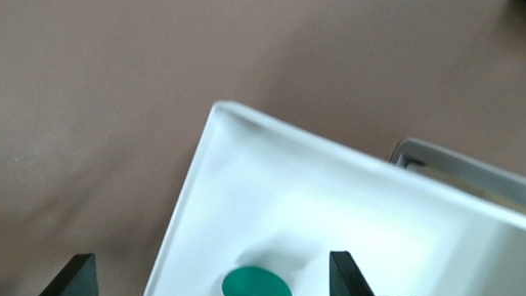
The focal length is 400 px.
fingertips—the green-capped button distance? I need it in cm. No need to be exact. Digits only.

6

